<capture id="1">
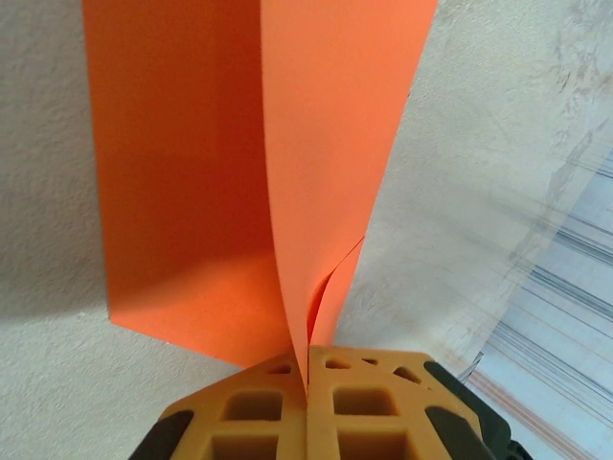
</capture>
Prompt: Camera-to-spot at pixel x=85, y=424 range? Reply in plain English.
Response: The camera is 0.102 meters from the spot at pixel x=85, y=424.

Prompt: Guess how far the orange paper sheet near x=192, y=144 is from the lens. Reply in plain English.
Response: 0.076 meters from the camera.

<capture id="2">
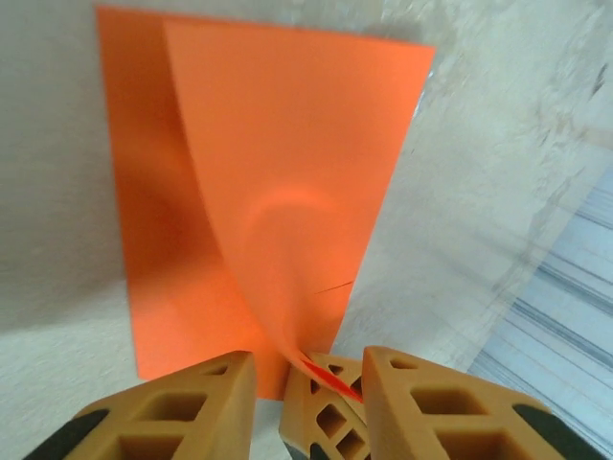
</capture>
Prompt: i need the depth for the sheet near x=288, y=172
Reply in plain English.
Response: It's 0.108 meters away.

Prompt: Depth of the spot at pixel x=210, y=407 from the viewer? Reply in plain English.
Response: Close to 0.065 meters.

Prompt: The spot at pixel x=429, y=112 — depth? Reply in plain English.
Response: Depth: 0.148 meters.

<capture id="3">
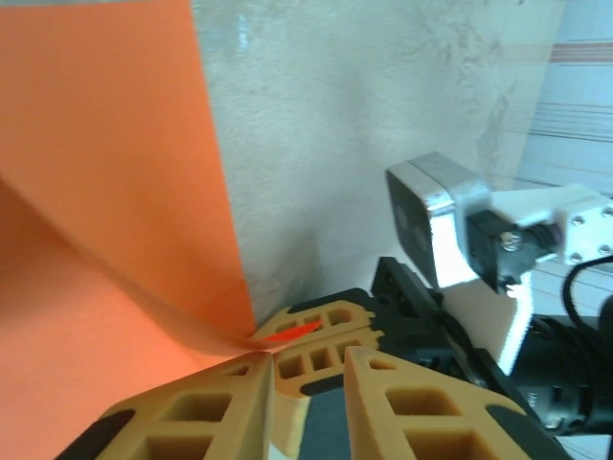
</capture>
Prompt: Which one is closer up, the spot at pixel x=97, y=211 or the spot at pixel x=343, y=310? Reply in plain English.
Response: The spot at pixel x=97, y=211 sits closer.

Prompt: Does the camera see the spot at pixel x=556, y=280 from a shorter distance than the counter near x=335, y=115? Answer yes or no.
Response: no

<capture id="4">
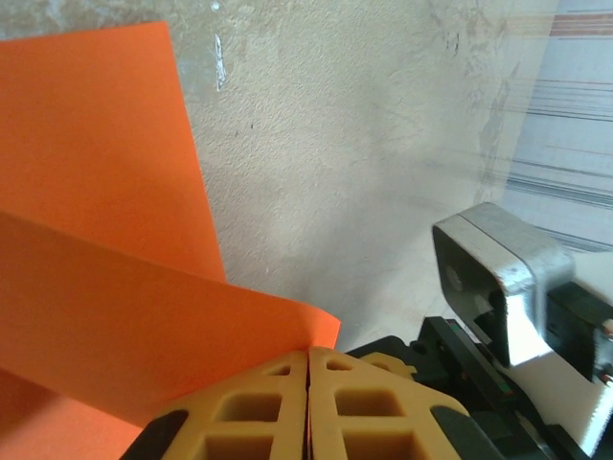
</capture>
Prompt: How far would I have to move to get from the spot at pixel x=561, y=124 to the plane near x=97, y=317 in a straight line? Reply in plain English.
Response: I get 0.644 meters.

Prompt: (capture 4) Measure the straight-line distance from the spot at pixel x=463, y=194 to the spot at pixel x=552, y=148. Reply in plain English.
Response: Looks like 0.315 meters.

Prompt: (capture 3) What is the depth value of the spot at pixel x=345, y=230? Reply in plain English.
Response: Maybe 0.208 meters.

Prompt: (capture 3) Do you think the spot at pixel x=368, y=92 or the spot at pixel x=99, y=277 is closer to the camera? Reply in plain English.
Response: The spot at pixel x=99, y=277 is the nearer one.

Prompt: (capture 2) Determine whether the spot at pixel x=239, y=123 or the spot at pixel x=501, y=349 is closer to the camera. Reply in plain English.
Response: The spot at pixel x=239, y=123 is nearer.

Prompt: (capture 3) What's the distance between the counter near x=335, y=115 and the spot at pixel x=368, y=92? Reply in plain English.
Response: It's about 0.029 meters.

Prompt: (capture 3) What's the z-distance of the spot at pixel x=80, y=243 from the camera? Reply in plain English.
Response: Depth: 0.101 meters.

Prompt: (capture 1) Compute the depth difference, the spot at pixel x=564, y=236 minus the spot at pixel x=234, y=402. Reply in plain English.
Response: The spot at pixel x=564, y=236 is farther by 0.512 meters.

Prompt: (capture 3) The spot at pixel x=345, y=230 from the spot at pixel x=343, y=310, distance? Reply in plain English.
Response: It's about 0.054 meters.

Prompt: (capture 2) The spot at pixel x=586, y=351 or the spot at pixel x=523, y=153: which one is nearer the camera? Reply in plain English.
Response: Closer: the spot at pixel x=523, y=153

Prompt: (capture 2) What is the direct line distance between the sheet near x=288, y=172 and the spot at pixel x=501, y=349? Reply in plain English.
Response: About 0.692 meters apart.

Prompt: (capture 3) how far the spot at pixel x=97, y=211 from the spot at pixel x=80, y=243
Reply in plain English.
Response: Roughly 0.010 meters in a straight line.

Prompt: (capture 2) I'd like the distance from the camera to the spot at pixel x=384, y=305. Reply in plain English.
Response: Depth: 0.222 meters.

